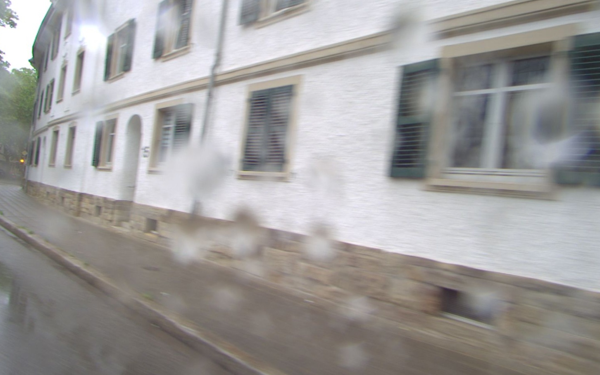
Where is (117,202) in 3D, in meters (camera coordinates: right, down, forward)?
(-5.64, 0.45, 12.38)

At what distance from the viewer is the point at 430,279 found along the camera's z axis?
513 cm

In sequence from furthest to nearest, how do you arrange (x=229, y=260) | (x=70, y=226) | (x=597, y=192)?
(x=70, y=226)
(x=229, y=260)
(x=597, y=192)

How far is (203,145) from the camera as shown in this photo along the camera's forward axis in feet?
29.3

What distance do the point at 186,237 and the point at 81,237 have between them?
2.90 meters

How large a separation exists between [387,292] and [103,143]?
39.2 feet

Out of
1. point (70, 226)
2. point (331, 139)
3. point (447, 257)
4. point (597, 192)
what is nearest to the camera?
point (597, 192)

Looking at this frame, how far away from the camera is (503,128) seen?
505cm

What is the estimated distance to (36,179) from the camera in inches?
939

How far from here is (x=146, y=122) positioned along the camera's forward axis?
11.4 meters

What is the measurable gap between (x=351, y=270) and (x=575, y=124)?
126 inches

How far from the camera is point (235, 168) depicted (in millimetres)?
8285

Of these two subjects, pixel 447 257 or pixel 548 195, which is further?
pixel 447 257

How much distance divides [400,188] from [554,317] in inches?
91.3

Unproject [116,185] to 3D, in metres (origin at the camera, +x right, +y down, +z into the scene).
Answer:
(-5.74, -0.06, 12.57)

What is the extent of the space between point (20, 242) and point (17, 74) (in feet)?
282

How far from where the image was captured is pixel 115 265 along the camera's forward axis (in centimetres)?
700

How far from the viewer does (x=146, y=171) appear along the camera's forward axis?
11.1m

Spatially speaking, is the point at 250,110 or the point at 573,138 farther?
the point at 250,110

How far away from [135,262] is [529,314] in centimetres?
640

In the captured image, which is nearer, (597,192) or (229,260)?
(597,192)

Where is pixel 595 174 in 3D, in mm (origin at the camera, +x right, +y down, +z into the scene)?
(2944, -116, 4171)

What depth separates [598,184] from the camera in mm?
4168
